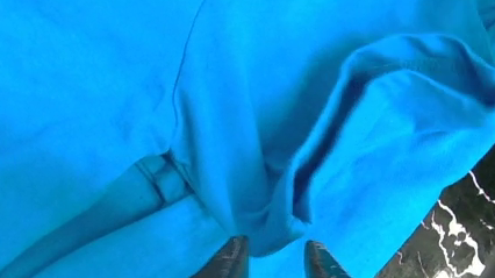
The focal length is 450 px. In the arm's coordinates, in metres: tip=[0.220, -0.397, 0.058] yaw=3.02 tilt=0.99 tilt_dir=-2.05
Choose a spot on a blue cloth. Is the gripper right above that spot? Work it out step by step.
Blue cloth: at (300, 72)
Spot straight below the gripper: (259, 251)
Gap right in the picture: about 0.024 m
Gap up in the picture: about 0.071 m
Picture right, in the arm's axes = (cos(yaw), sin(yaw)) = (cos(3.02), sin(3.02)) = (-0.993, 0.121)
Picture up, in the arm's axes = (-sin(yaw), cos(yaw)) = (-0.121, -0.993)
Move = gap right * picture right + gap up * picture up = 0.024 * (-0.993, 0.121) + 0.071 * (-0.121, -0.993) = (-0.032, -0.068) m
New position = tip + move = (0.220, -0.397) + (-0.032, -0.068) = (0.188, -0.465) m
Length of the move = sqrt((-0.032)^2 + (-0.068)^2) = 0.075 m
Lined up (within 0.02 m)? 0.075 >= 0.02, so no
